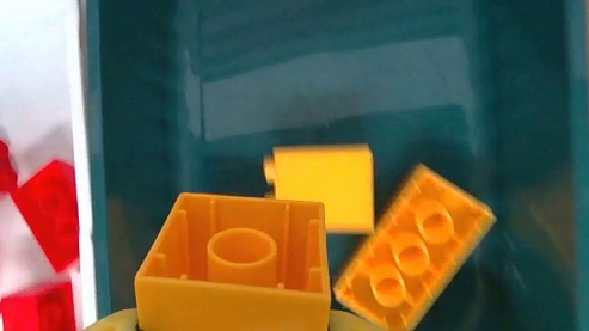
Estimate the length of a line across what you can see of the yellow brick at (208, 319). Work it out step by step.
Actual size ≈ 3.1 cm
Edge pixels: (139, 319), (327, 319)
Apparent size = 327 - 139 = 188 px
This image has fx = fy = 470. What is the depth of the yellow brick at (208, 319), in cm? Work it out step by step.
Depth = focal length × actual size / apparent size = 470 × 3.1 / 188 = 7.8 cm
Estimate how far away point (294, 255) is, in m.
0.096
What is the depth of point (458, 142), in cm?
20.4
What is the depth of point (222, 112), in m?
0.231
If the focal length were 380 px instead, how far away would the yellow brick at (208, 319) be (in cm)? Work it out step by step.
Depth = focal length × actual size / apparent size = 380 × 3.1 / 188 = 6.3 cm
